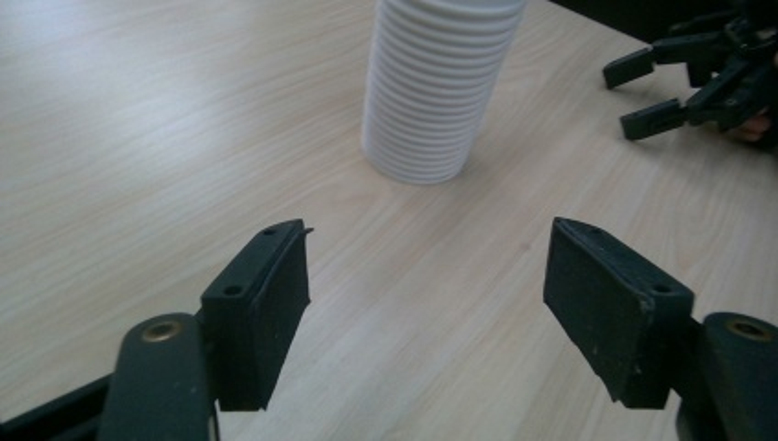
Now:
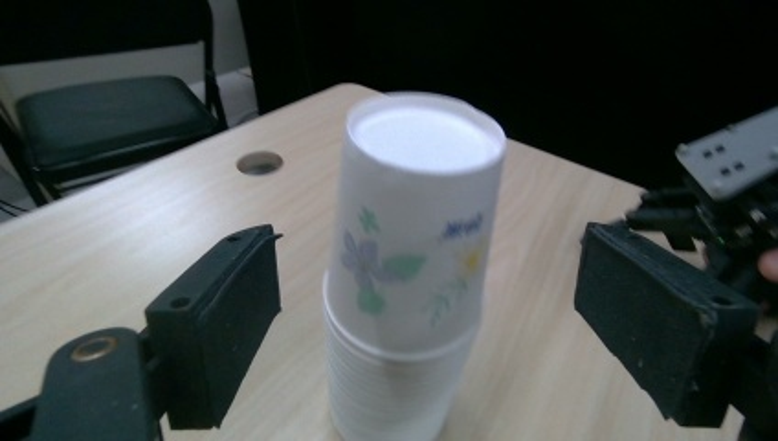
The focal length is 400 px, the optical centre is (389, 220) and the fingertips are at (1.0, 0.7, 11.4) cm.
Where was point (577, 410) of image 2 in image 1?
[579, 182]
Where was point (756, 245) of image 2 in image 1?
[775, 45]
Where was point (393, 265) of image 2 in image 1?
out of view
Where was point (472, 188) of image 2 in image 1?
out of view
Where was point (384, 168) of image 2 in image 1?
out of view
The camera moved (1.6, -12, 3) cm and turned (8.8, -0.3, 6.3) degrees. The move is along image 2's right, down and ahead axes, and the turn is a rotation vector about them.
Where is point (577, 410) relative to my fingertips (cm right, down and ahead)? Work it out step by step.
Same point in image 1: (579, 182)
Lens distortion: small
Without the rotation = (579, 182) rotated by (-8.8, 0.3, -6.3) degrees = (578, 223)
Disparity in y = 223 − 410 = -187 px
Pixels from centre = 223 − 220 = 3 px
Depth = (focal length × move down − pixels from centre × move ahead) ÷ disparity = (400 × (-12) − 3 × 3) ÷ (-187) = (-4800 − 9) ÷ (-187) = -4809 ÷ (-187) = 25.7 cm
Right of the camera ≈ 12.2 cm
Down from the camera ≈ 12.3 cm
Offset = (right, down, depth) − fingertips = (12.2, 12.3, 25.7) − (1.0, 0.7, 11.4) = (11.2, 11.6, 14.3) cm
Would the fingertips close on that exact spot? no
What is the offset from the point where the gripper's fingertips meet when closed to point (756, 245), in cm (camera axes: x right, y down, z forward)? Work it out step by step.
Same point in image 1: (775, 45)
Lens distortion: small
Without the rotation = (775, 45) rotated by (-8.8, 0.3, -6.3) degrees = (739, 75)
Disparity in y = 75 − 245 = -170 px
Pixels from centre = 75 − 220 = -145 px
Depth = (focal length × move down − pixels from centre × move ahead) ÷ disparity = (400 × (-12) − (-145) × 3) ÷ (-170) = (-4800 − (-435)) ÷ (-170) = -4365 ÷ (-170) = 25.7 cm
Right of the camera ≈ 23.9 cm
Down from the camera ≈ 1.6 cm
Offset = (right, down, depth) − fingertips = (23.9, 1.6, 25.7) − (1.0, 0.7, 11.4) = (22.9, 0.9, 14.3) cm
Would the fingertips close on that exact spot? no
